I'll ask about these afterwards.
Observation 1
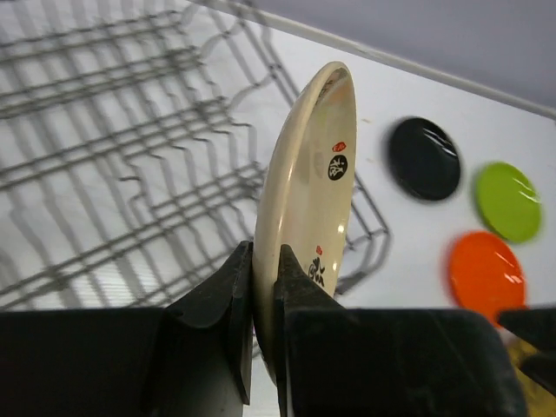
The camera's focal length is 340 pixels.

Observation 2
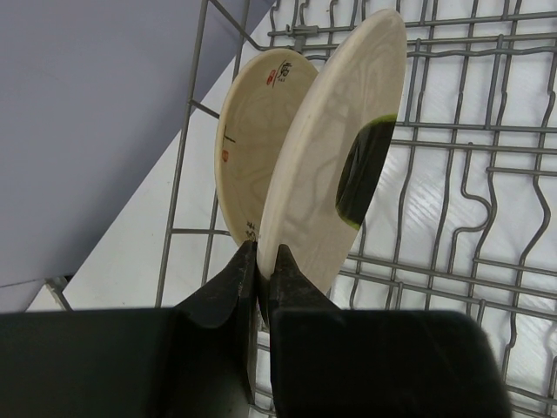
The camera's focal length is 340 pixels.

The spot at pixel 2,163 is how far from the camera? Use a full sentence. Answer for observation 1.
The distance from the camera to the spot at pixel 2,163 is 35.2 centimeters.

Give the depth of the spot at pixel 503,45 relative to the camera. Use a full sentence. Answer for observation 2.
The z-distance from the camera to the spot at pixel 503,45 is 25.9 centimeters.

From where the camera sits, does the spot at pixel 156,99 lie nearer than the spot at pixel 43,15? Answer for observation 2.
Nope.

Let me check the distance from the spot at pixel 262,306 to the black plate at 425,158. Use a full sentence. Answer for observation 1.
Measured point to point, the spot at pixel 262,306 and the black plate at 425,158 are 53.2 centimeters apart.

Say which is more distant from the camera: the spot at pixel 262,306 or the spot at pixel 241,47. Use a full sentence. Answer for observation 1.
From the camera's viewpoint, the farther of the spot at pixel 262,306 and the spot at pixel 241,47 is the spot at pixel 241,47.

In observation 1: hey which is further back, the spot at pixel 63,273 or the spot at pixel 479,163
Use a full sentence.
Comparing how far the spot at pixel 63,273 and the spot at pixel 479,163 are from the camera, the farther is the spot at pixel 479,163.

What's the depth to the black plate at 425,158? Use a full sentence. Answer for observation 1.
Relative to the camera, the black plate at 425,158 sits at a depth of 56.1 centimeters.

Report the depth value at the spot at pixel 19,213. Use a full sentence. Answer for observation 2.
Along the camera's viewing axis, the spot at pixel 19,213 is 33.8 centimeters out.

